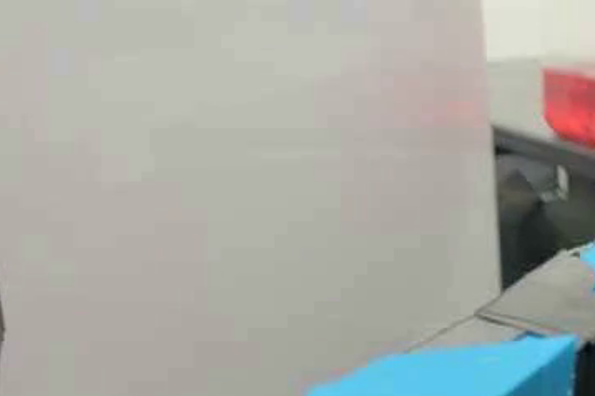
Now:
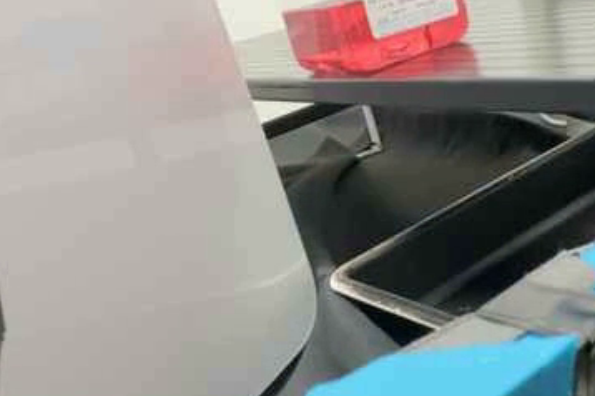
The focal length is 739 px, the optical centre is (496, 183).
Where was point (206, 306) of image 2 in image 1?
[401, 343]
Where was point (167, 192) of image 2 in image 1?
[396, 223]
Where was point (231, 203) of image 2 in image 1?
[448, 245]
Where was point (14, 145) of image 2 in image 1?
[283, 153]
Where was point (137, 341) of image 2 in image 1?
[334, 363]
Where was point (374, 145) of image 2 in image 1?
[560, 191]
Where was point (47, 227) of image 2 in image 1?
[290, 236]
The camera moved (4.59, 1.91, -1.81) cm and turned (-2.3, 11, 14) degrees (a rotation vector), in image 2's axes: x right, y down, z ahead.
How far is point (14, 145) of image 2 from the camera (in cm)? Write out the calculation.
Match in image 1: (283, 153)
Lens distortion: too large to triangulate
Depth by eye ~ 29.3 cm
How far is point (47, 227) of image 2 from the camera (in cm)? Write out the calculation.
Match in image 1: (290, 236)
Lens distortion: too large to triangulate
Depth by eye ~ 30.3 cm
